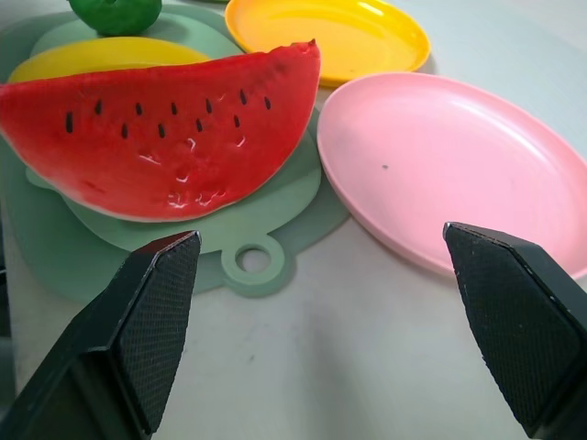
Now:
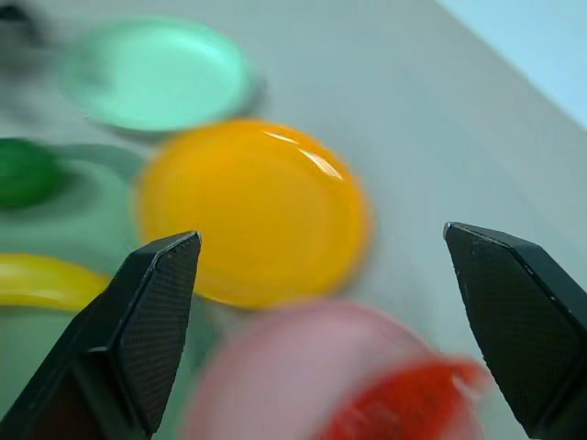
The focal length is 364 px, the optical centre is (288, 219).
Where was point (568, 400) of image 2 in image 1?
on the gripper
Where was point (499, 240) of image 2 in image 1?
on the gripper
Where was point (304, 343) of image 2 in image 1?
[377, 108]
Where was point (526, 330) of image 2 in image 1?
on the gripper
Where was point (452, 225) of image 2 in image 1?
on the gripper
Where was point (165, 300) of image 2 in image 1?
on the gripper
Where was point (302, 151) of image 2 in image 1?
out of view
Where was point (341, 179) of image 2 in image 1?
[379, 13]
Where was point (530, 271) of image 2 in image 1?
on the gripper
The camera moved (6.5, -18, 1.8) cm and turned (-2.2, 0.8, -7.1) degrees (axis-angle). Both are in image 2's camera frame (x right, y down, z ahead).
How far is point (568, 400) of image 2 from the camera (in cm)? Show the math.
Match in image 1: it moves with the camera, so can't triangulate
Depth ~ 6.0 cm
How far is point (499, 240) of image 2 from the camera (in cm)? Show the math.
Match in image 1: it moves with the camera, so can't triangulate
Depth ~ 7.8 cm
